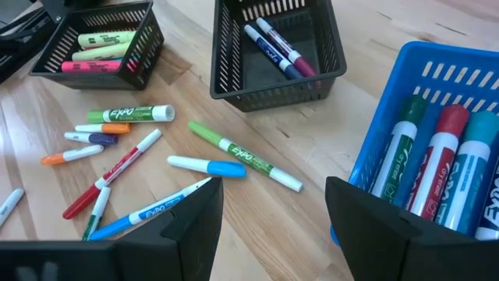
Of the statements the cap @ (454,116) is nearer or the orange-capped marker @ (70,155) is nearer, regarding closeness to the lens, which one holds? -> The cap is nearer.
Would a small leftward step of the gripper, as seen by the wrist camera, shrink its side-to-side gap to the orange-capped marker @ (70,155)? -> Yes.
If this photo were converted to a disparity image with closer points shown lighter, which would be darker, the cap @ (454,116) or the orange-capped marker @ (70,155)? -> The orange-capped marker.
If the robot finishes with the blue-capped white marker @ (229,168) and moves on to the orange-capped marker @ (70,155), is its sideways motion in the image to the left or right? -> Left.
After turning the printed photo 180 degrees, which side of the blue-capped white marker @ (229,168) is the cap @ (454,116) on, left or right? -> Left.
